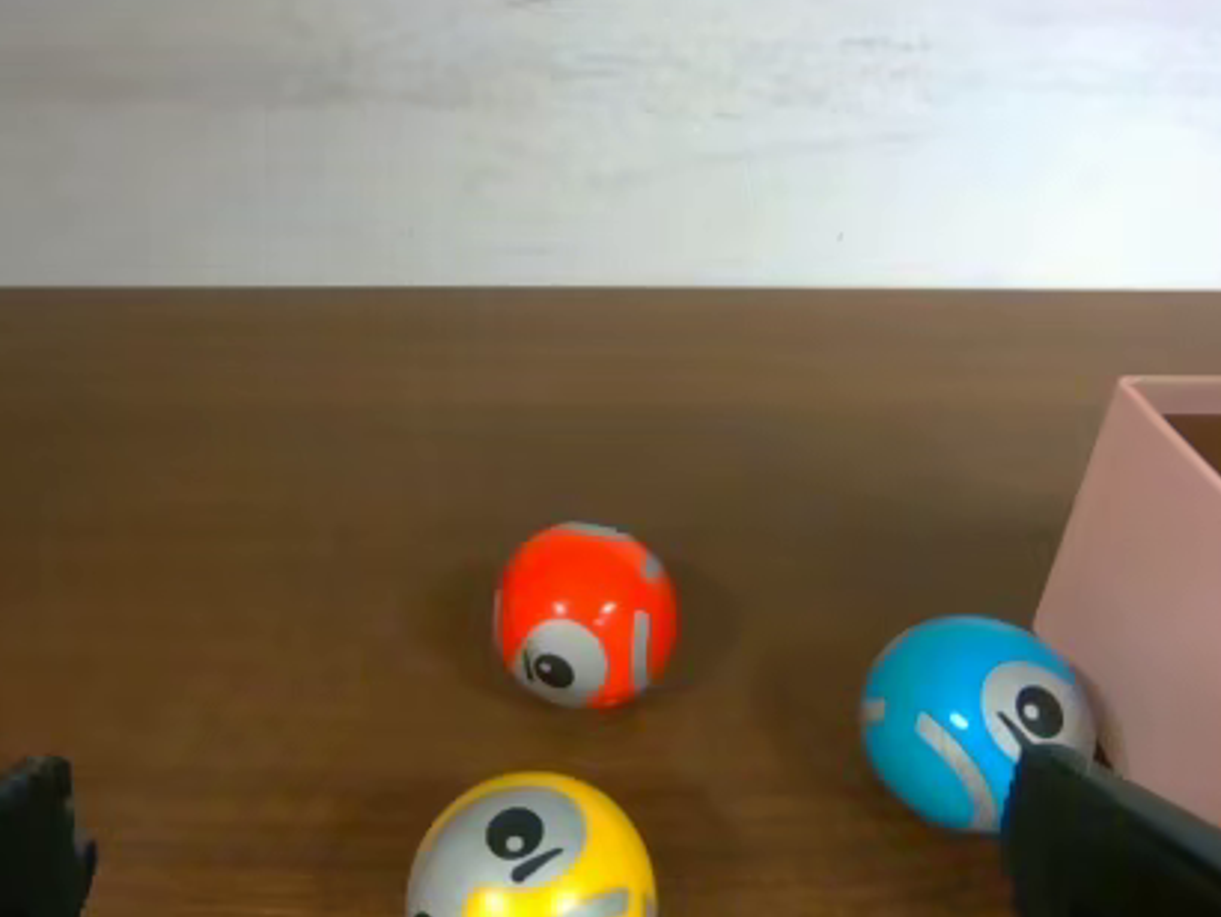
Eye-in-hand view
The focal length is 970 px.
Operator: What is the camera-frame offset (left/right, up/down, forward/back) of the yellow ball at <534, 879> relative to the red ball at <588, 596>? Use centimeters. Use signs: + is right and up and forward. Return JSON.
Robot: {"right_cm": -1, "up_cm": -5, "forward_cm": -9}
Operator: Would a finger opening of 10 cm be wide enough for the red ball at <588, 596>? Return JSON.
Robot: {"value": true}
